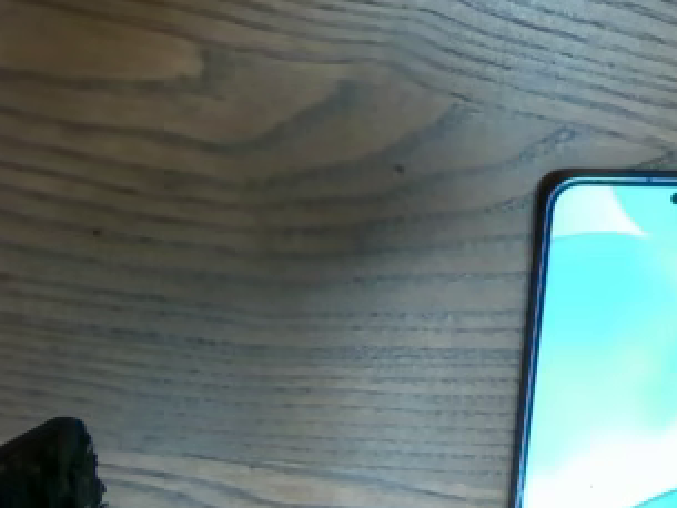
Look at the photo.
> Please tell me the depth of pixel 38,422 as seen from the camera. A rough figure will do. Don't use digits.
two hundred twenty-six millimetres
> Is pixel 231,342 more distant from the camera than 100 millimetres? Answer yes or no.
yes
> Depth reading at pixel 198,96? A rough figure will do. Don't use digits.
one hundred ninety-two millimetres
> Report the depth value at pixel 209,167. A rough figure will do. Don't use digits.
one hundred ninety-eight millimetres
